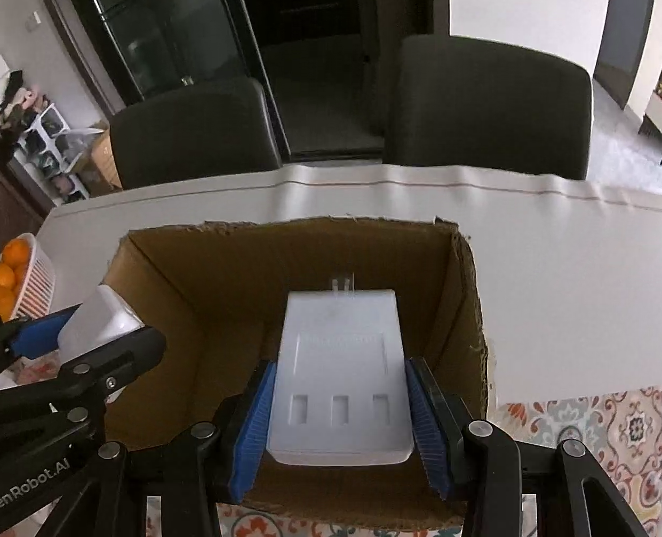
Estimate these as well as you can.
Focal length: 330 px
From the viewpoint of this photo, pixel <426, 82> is 471 mm away.
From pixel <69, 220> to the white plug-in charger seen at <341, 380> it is 694 mm.
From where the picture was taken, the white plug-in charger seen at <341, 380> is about 111 mm away.
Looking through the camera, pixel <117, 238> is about 441 mm away.
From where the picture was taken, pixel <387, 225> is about 174 mm away.
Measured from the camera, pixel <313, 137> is 1646 mm away.
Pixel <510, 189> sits 362 mm from the camera.
